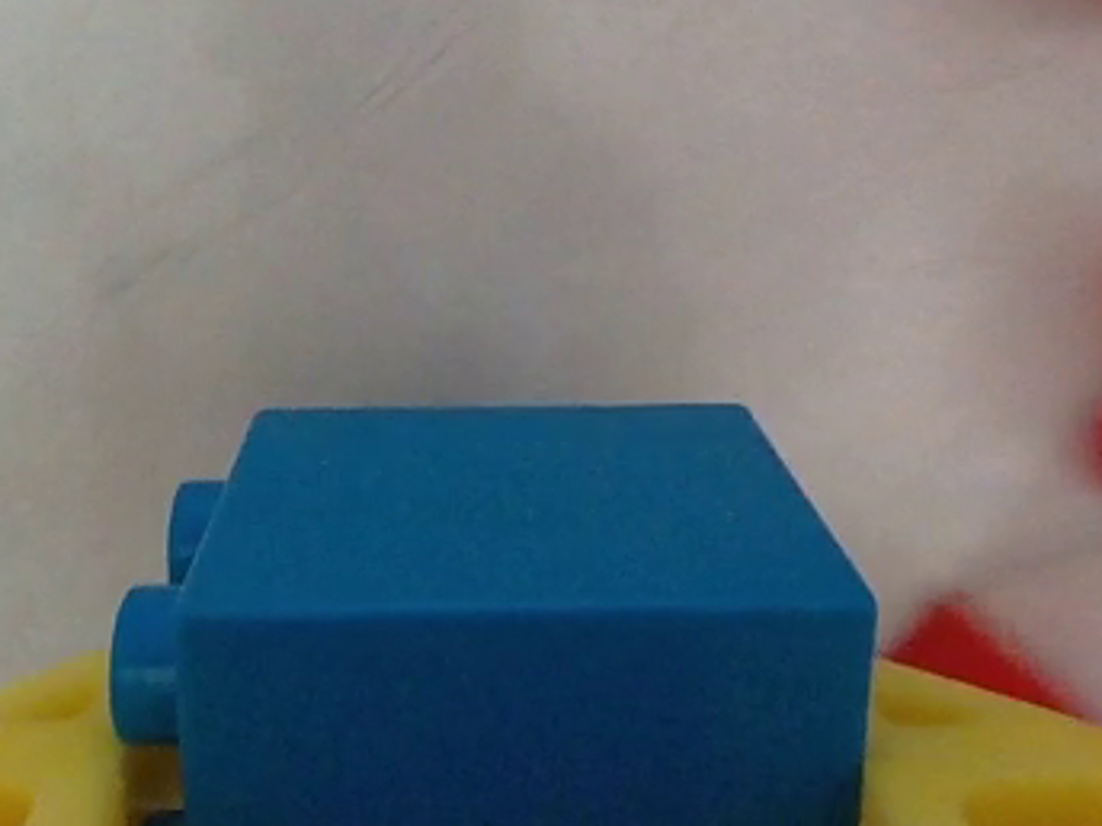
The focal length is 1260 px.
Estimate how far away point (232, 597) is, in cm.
6.9
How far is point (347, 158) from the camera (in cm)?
11.8
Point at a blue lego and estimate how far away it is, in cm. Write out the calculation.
Position in the image: (507, 680)
Opposite edges: (116, 707), (866, 707)
Apparent span = 866 - 116 = 750 px
Actual span: about 4.3 cm
Distance from the camera = focal length * actual span / apparent span = 1260 * 4.3 / 750 = 7.2 cm
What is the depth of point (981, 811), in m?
0.067
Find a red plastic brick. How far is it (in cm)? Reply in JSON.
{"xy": [949, 641], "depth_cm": 12.7}
